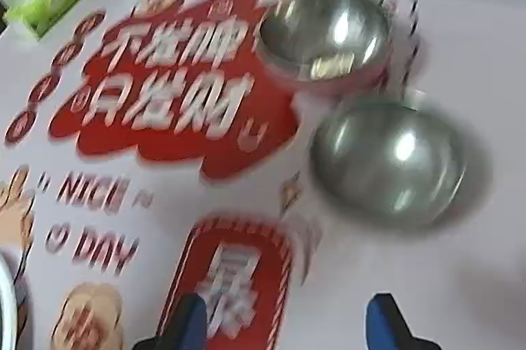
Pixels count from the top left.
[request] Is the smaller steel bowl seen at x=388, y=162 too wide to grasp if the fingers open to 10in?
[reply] No.
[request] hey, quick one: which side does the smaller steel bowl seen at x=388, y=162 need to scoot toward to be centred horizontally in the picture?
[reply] Left.
